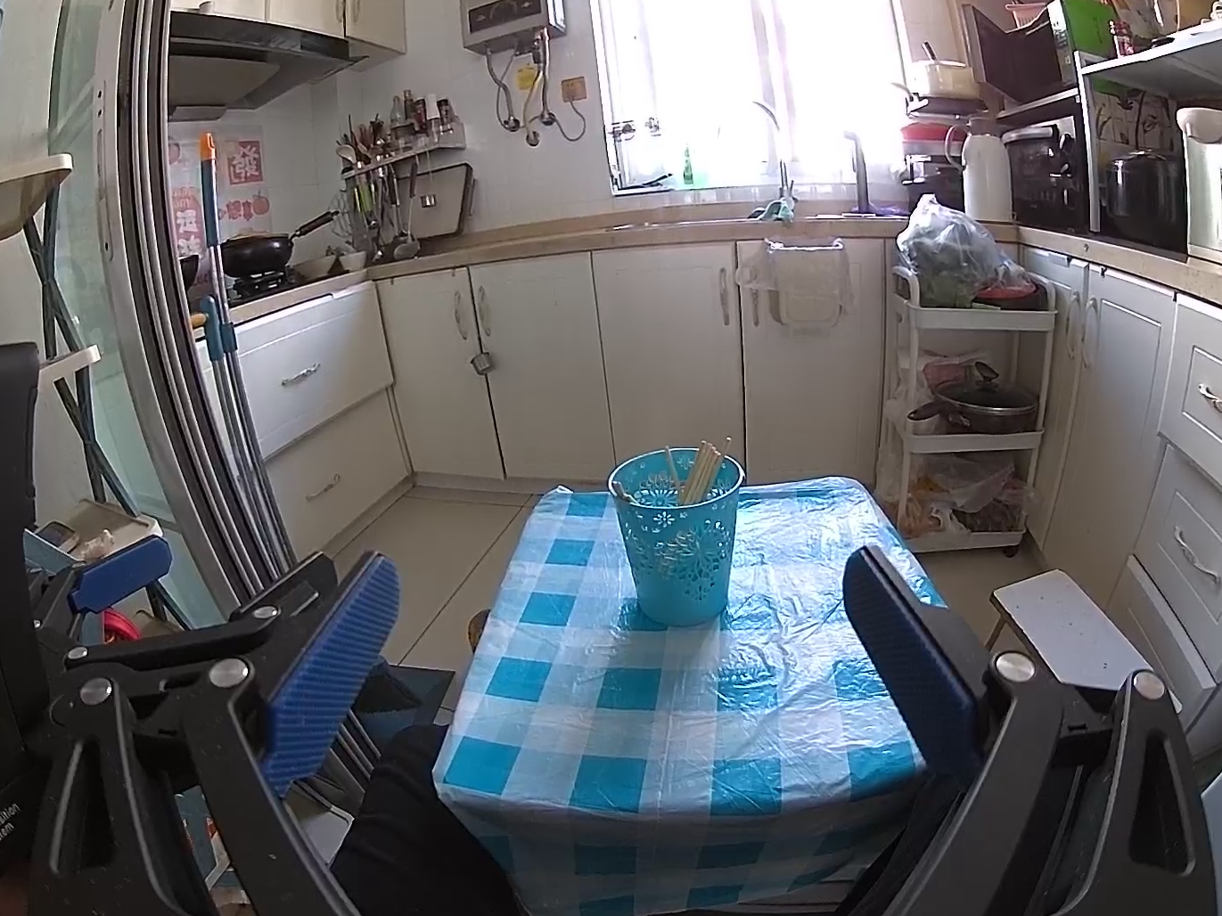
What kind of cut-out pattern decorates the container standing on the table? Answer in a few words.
Flower-like cut-outs

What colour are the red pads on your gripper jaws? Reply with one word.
Blue

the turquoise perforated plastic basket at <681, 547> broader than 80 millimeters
yes

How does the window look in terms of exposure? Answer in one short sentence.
The window is overexposed, with bright daylight washing out most of the view outside.

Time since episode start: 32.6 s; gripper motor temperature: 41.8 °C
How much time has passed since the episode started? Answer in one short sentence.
32.6 seconds have passed since the episode started.

